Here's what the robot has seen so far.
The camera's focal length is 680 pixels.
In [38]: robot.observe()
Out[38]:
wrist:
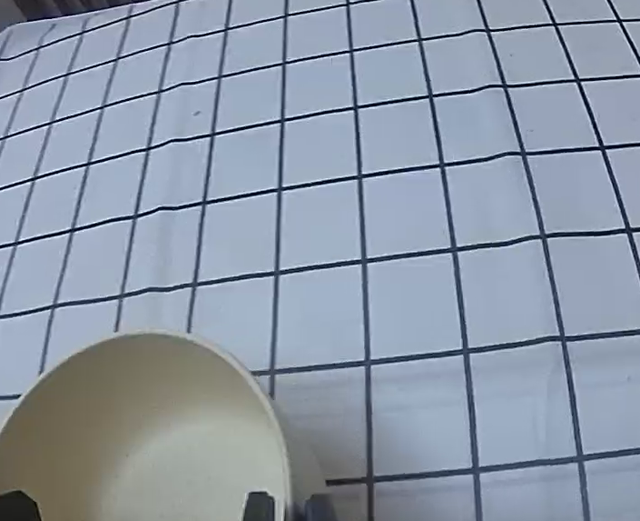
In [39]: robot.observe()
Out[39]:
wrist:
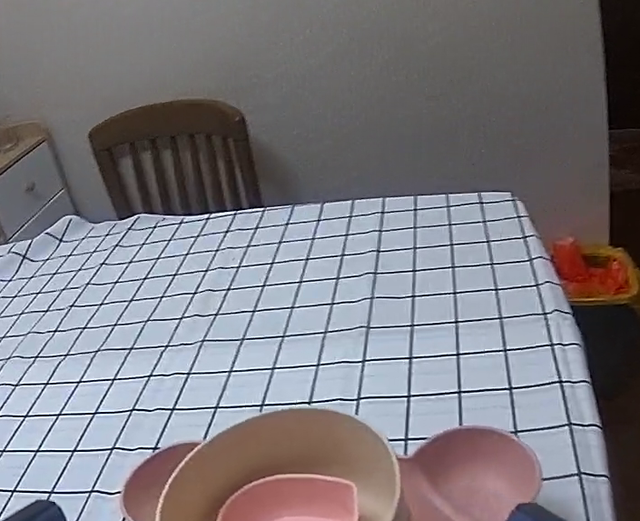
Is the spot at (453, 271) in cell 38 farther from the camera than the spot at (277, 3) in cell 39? nope
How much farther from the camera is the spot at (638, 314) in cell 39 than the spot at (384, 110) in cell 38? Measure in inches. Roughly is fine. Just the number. 41
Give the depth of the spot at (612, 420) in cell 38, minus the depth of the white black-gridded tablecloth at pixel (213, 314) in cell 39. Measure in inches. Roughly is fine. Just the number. -17
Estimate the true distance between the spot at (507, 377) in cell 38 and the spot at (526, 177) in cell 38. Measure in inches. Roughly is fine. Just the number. 4
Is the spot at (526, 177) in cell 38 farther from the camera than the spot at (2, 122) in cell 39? nope
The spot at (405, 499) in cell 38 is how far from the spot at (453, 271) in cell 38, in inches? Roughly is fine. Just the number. 4
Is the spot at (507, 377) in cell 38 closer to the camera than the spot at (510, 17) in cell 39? yep
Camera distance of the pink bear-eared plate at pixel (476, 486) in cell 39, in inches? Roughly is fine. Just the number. 14
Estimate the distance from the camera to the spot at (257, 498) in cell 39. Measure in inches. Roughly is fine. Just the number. 13
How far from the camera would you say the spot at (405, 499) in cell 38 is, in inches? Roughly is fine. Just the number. 9
